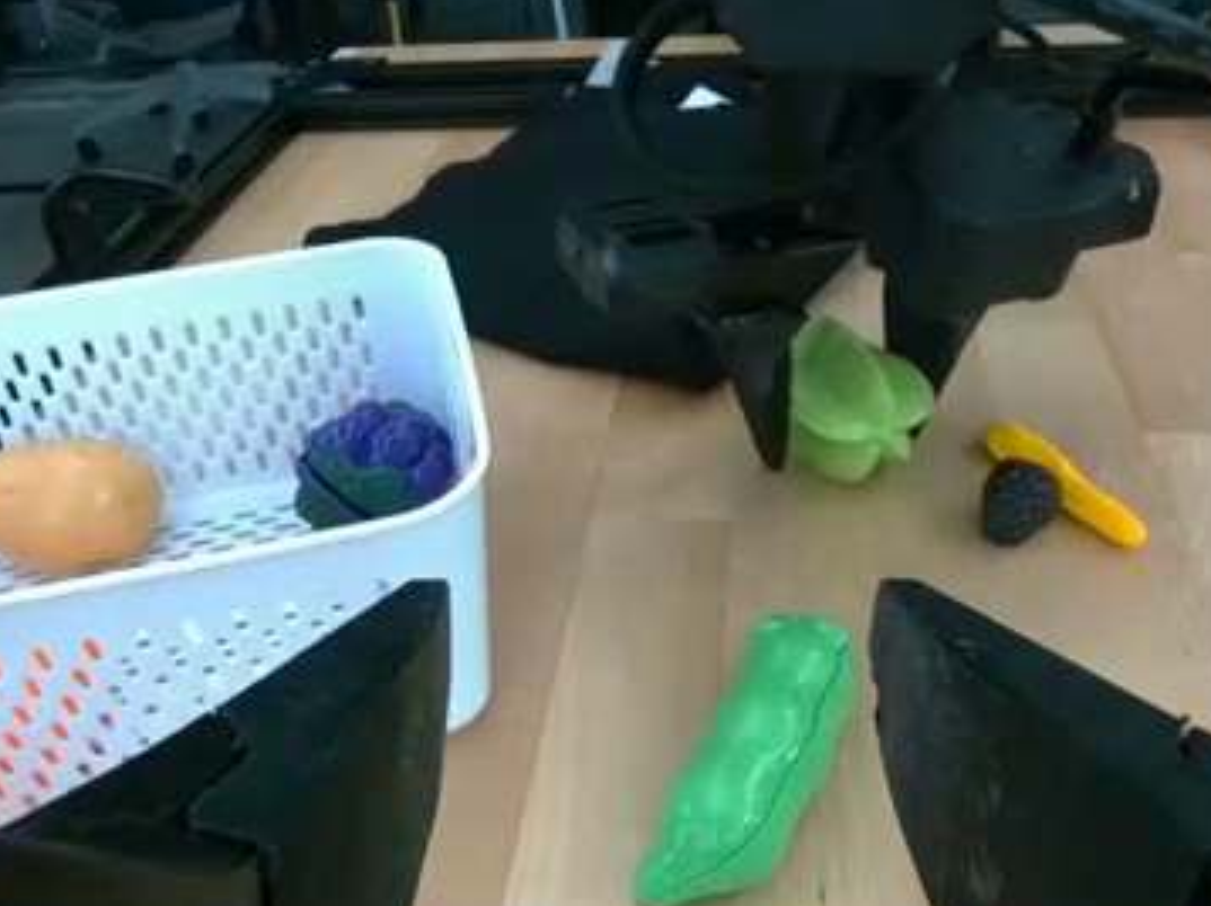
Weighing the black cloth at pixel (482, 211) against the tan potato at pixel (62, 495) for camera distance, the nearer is the tan potato.
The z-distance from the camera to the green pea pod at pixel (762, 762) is 250 mm.
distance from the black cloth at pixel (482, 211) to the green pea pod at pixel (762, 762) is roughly 353 mm
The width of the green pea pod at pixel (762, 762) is 27 mm.
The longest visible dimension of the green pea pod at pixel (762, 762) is 80 mm.
